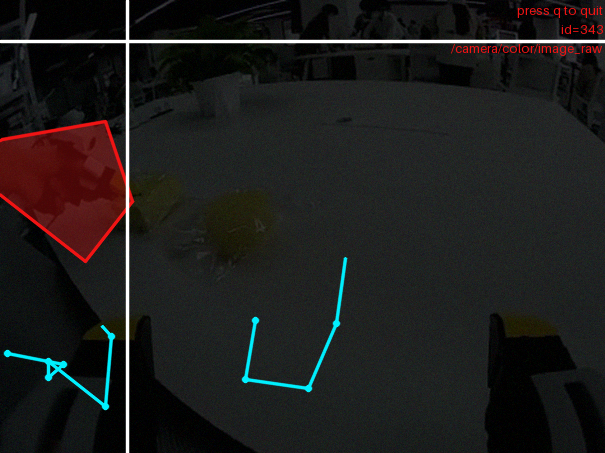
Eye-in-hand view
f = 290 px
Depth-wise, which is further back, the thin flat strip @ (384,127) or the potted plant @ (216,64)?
potted plant
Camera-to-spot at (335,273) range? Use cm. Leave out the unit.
26
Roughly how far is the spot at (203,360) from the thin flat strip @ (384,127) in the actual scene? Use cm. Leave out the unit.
55
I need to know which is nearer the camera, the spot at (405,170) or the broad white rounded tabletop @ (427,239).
broad white rounded tabletop @ (427,239)
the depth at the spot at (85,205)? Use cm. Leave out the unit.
46
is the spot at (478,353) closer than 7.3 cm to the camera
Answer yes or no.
No.
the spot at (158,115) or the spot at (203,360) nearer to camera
spot at (203,360)
